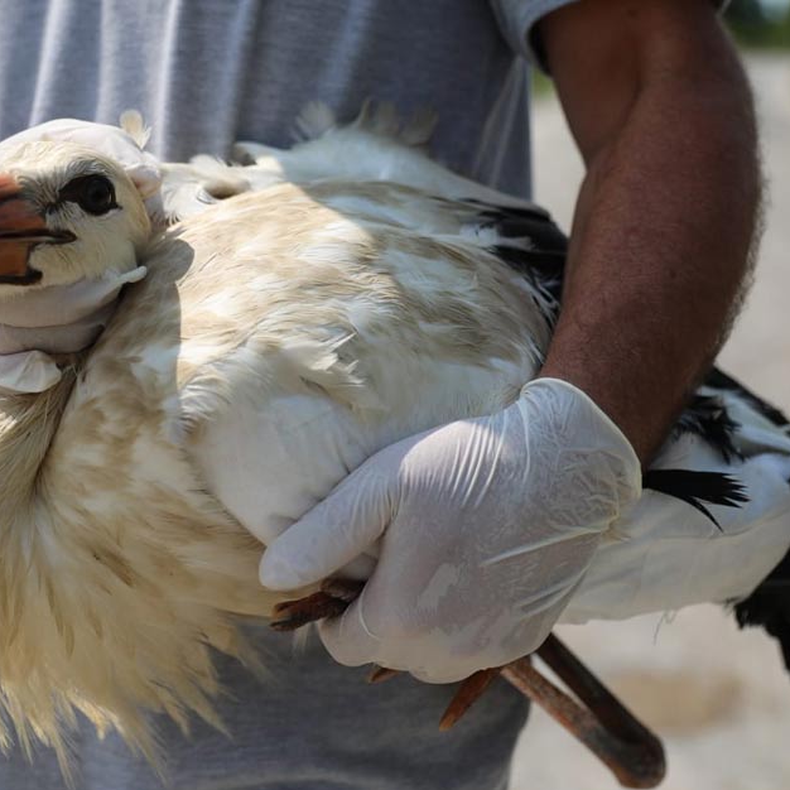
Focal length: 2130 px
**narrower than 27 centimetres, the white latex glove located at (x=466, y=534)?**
yes

